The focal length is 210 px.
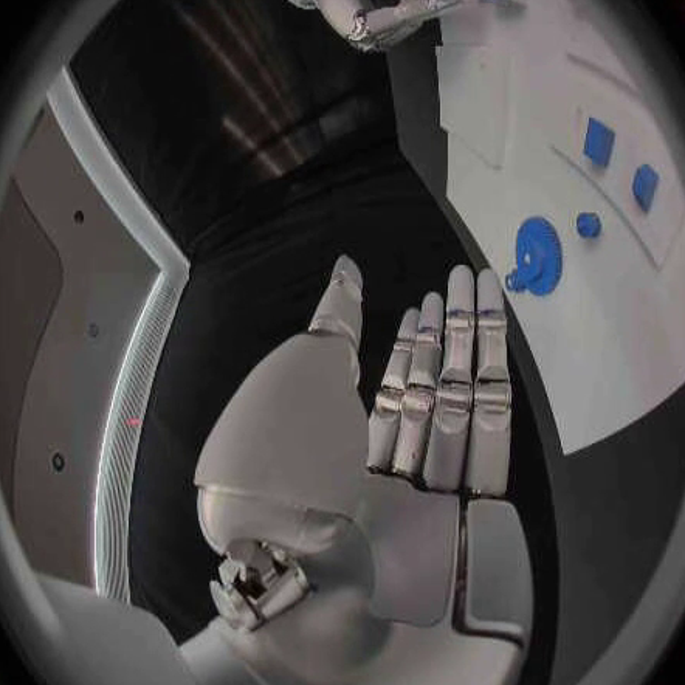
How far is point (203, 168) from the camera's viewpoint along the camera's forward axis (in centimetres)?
86.6

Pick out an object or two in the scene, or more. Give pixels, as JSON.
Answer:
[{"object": "gear", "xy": [536, 256]}]

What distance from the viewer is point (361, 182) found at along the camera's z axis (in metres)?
1.053

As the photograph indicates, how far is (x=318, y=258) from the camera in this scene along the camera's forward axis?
0.922 meters

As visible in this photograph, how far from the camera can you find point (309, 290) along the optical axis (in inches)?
33.57

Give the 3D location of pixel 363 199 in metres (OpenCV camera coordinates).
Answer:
(0.103, -0.582, 0.988)

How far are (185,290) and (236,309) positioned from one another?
720 mm

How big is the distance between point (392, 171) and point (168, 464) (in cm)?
170.8

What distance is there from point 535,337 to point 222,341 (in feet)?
3.584

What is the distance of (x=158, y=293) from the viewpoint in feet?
3.731

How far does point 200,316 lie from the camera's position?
108.8 centimetres

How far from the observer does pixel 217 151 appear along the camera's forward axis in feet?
2.683

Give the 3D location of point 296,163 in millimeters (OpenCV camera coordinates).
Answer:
(-245, -761, 970)

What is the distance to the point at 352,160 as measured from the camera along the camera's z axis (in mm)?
984

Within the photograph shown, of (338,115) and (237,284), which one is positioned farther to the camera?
(237,284)

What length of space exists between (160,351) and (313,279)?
1219 millimetres

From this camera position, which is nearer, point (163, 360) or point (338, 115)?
point (338, 115)
